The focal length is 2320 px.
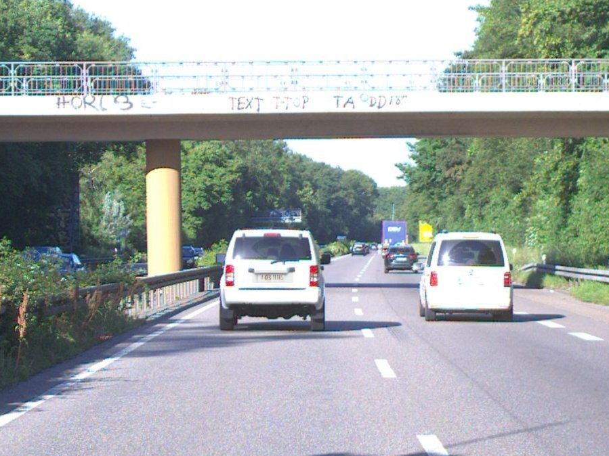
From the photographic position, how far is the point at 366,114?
71.7 metres

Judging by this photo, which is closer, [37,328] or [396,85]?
[37,328]

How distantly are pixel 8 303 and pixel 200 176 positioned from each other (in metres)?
49.2

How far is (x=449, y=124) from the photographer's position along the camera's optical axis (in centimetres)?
7185

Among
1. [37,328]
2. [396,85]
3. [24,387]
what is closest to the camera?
[24,387]

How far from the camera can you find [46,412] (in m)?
20.3

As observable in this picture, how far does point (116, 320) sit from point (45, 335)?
9.57 m

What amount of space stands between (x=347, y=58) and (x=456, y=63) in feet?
10.8

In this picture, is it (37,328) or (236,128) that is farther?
(236,128)

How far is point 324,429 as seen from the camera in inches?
741

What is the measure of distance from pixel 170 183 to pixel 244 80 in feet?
16.2

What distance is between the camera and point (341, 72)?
77046mm

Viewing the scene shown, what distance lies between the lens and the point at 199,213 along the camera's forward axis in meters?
72.8

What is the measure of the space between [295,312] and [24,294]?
46.3 ft

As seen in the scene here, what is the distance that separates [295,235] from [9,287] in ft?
40.8

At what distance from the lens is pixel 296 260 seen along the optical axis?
38691 mm

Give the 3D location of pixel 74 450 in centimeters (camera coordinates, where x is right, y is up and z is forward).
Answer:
(-166, -160, 1670)

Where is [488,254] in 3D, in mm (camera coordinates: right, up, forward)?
(3560, -496, 44960)

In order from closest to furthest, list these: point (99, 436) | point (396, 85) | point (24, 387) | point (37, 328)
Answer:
point (99, 436)
point (24, 387)
point (37, 328)
point (396, 85)

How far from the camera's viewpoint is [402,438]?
700 inches

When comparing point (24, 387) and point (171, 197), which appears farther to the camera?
point (171, 197)

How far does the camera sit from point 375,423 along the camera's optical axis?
19.2m

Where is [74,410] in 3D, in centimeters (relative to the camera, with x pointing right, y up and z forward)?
(-203, -160, 2043)
